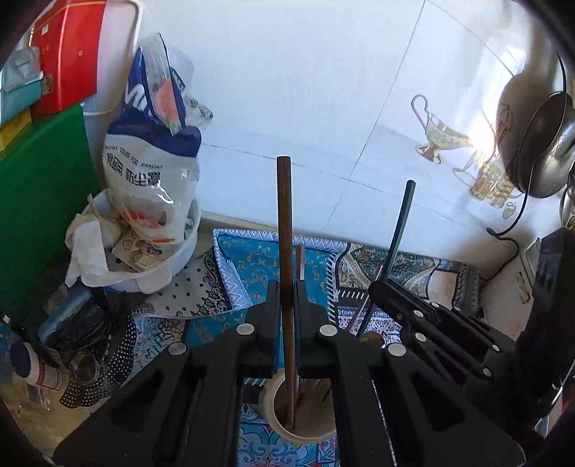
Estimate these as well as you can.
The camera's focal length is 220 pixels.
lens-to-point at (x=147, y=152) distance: 16 centimetres
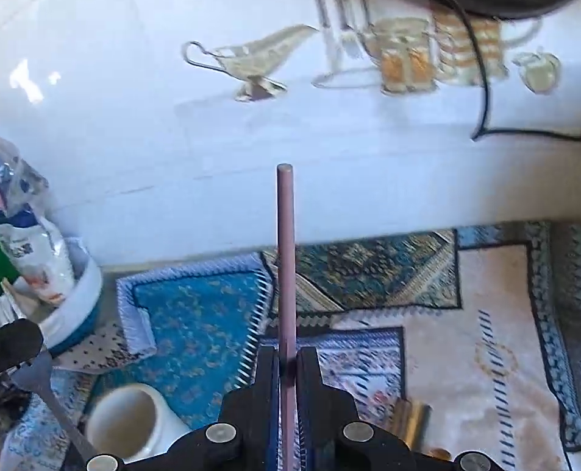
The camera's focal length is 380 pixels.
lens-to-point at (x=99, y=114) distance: 39 centimetres
